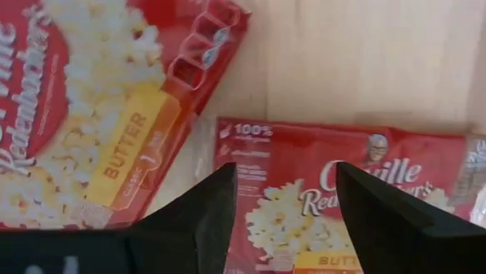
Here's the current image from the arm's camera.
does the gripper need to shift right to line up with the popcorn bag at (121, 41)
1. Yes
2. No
2. No
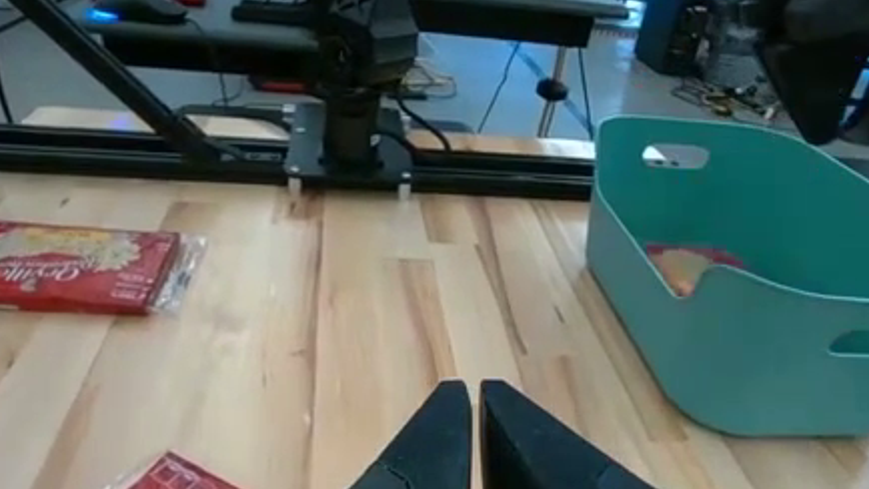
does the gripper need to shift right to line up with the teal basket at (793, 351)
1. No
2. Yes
2. Yes
